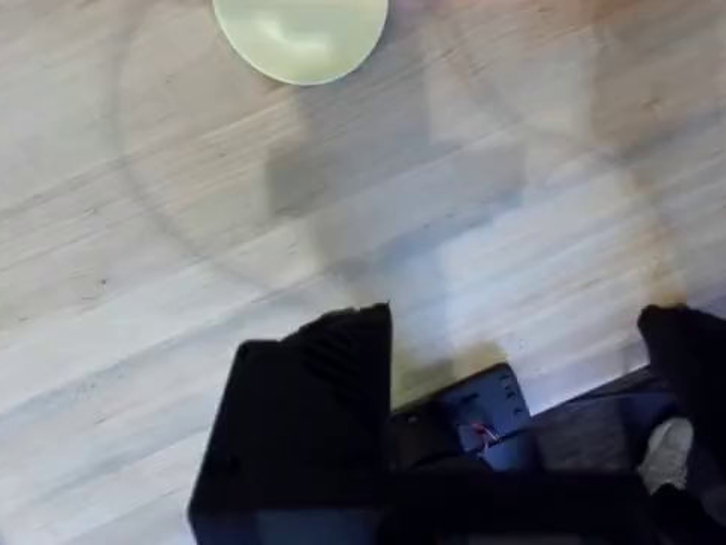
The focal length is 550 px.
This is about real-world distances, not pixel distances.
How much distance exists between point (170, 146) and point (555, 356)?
0.370m

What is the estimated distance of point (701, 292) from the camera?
1.615ft

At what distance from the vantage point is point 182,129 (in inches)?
15.64

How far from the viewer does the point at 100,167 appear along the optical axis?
401mm

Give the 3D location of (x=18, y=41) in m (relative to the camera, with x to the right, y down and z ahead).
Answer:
(-0.221, -0.149, 0.369)

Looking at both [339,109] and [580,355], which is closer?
[339,109]

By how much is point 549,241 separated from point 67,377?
1.346 ft

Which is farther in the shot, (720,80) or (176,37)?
(720,80)

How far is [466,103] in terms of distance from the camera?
0.410 metres

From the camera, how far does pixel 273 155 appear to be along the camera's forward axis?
41.0cm

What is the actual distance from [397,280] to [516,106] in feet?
0.541

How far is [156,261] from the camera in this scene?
16.90 inches

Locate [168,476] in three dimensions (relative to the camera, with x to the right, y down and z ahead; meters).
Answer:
(-0.173, 0.182, 0.500)

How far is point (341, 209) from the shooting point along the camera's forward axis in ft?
1.409

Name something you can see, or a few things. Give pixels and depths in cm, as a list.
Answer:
- pale yellow plate (303, 31): 37.9 cm

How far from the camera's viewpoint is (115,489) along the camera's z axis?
0.499m

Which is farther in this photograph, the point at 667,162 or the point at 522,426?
the point at 522,426

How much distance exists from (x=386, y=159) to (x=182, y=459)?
1.039ft
